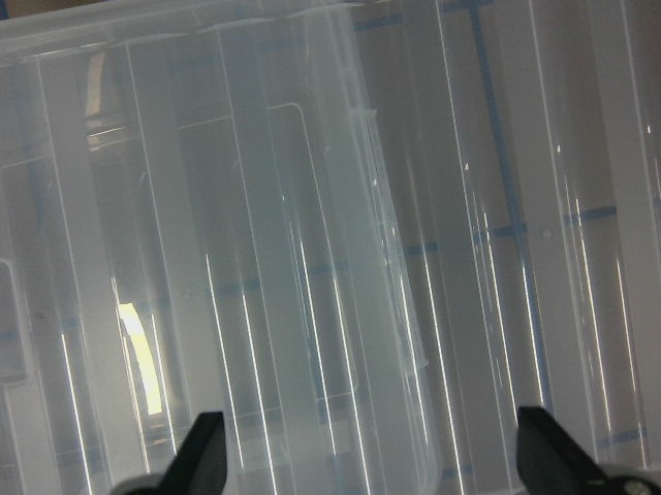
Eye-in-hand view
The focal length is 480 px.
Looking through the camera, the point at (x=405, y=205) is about 49.8 cm away.
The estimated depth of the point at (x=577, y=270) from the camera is 50.2 cm.
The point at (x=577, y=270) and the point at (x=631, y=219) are 7.8 cm apart.
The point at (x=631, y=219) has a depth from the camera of 50.0 cm.
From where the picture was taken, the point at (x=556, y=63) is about 49.1 cm away.
